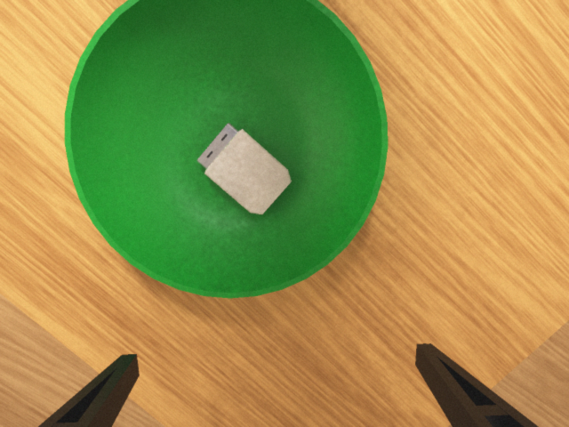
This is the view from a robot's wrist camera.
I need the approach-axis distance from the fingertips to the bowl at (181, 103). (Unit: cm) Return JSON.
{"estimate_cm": 11.2}
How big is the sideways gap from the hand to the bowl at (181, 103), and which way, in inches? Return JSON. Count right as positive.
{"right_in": -2.1}
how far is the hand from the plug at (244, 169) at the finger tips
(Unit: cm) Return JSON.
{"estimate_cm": 11.3}
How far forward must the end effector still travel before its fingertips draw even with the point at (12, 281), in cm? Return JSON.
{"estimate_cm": 11.2}
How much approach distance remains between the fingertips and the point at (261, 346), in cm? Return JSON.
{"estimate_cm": 10.7}
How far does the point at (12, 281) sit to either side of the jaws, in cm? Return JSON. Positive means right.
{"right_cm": -16.7}
